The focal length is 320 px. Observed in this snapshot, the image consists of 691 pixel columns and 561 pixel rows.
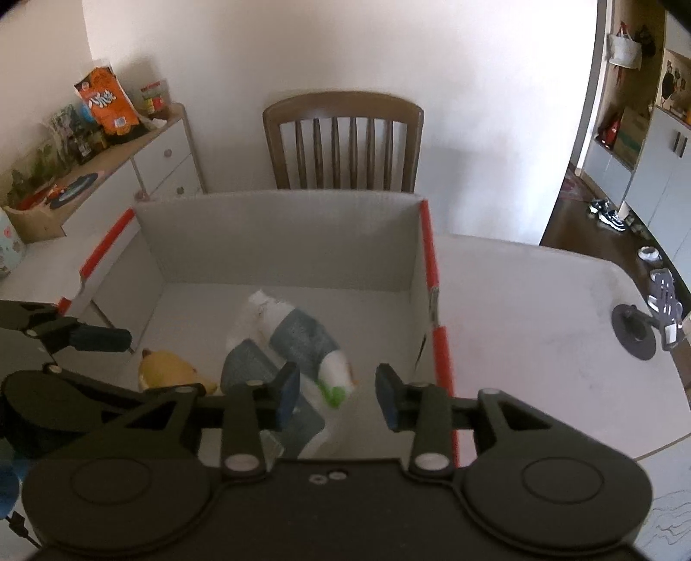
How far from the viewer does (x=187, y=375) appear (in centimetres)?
20.7

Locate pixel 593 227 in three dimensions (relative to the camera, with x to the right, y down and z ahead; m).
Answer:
(1.741, -0.464, 1.653)

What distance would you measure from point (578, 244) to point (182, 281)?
2066 mm

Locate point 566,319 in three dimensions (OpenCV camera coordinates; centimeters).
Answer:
(24.3, 2.6, 28.1)

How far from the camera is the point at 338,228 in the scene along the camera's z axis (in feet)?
0.863

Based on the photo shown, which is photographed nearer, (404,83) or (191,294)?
(191,294)

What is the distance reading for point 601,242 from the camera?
5.081 ft

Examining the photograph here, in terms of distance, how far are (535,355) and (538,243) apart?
42.95 inches

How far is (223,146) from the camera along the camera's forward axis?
0.942 meters

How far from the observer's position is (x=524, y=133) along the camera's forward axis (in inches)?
31.47

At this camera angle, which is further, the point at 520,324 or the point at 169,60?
the point at 169,60

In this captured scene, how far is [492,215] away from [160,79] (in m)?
1.246

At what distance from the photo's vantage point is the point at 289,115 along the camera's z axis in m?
0.804

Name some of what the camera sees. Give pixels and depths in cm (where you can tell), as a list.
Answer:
- white table [539,311]: 29.1 cm
- small black stand [638,332]
- wooden chair [344,106]: 79.8 cm

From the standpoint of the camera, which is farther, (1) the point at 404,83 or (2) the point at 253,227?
(1) the point at 404,83

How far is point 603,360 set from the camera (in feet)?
0.799

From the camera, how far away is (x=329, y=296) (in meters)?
0.313

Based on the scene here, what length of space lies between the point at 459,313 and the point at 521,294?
85 mm
